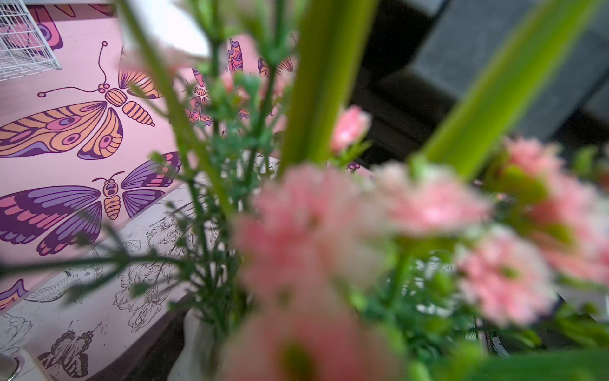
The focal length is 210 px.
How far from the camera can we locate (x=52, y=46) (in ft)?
1.178

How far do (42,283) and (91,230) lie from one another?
0.112m

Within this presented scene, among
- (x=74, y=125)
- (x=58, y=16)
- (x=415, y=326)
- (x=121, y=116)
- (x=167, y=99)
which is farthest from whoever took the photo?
(x=121, y=116)

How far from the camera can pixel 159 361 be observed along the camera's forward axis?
0.212ft

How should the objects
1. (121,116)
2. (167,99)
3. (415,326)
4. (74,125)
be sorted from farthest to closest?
1. (121,116)
2. (74,125)
3. (415,326)
4. (167,99)

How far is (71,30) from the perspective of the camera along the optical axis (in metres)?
0.368

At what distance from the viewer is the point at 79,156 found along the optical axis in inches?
16.70

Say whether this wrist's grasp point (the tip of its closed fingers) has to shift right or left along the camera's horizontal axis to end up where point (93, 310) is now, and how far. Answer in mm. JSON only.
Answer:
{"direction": "left", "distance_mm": 342}

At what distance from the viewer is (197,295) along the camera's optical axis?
0.291 ft

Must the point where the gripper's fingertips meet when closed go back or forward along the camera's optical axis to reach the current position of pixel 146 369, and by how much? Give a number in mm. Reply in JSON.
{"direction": "back", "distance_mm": 36}

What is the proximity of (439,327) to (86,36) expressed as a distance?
0.608 metres

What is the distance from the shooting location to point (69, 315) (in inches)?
14.02

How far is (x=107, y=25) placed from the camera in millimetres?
411

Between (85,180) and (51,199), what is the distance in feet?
0.193

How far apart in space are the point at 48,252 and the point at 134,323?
0.813ft

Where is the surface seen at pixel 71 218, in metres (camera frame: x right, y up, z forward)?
(-0.458, -0.062, 0.438)

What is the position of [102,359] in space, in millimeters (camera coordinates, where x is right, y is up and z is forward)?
(-282, -239, 313)

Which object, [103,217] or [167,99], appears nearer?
[167,99]

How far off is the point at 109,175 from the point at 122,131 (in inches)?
3.77

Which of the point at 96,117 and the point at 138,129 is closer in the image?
the point at 96,117

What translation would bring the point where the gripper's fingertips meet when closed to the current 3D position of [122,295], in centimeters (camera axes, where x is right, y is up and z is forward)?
(-30.8, -13.3, 28.7)

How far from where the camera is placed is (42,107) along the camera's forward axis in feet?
1.201

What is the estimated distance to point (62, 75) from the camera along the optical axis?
37.7cm

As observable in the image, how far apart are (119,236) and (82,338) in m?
0.196

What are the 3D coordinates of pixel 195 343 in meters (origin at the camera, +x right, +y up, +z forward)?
(-0.036, -0.054, 0.078)

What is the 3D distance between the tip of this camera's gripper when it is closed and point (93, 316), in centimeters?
45.2

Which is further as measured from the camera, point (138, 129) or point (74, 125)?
point (138, 129)
